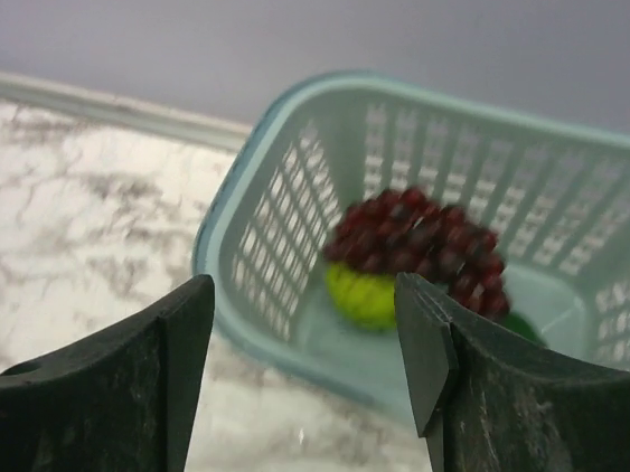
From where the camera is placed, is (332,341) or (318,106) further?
(332,341)

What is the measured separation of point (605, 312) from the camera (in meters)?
0.342

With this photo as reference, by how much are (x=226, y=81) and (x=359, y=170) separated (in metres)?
0.192

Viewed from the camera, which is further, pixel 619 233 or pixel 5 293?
pixel 5 293

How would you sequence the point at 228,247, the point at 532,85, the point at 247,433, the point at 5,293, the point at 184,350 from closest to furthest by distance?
the point at 184,350 < the point at 228,247 < the point at 532,85 < the point at 247,433 < the point at 5,293

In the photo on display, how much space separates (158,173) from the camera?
0.492m

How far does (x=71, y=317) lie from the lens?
1.393 feet

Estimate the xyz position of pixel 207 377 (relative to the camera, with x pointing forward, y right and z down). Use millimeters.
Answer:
(385, -93, 123)

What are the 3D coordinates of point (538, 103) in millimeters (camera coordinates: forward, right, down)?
(343, 179, -106)

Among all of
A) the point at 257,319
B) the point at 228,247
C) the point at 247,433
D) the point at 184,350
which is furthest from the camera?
the point at 247,433

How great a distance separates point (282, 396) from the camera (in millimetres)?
372

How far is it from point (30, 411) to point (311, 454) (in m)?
0.332

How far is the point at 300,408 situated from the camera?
0.365 metres

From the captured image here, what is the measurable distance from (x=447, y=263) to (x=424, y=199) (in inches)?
2.20

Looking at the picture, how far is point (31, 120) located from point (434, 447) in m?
0.623

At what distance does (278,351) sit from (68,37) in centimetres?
46.1

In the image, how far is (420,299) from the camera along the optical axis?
0.116 m

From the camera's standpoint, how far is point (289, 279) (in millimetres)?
357

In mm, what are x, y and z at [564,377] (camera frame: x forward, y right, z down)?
(61, 35, 20)

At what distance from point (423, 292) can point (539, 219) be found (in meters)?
0.260

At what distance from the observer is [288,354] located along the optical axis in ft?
0.721

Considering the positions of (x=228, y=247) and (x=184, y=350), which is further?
(x=228, y=247)

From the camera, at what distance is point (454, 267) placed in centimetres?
32.5
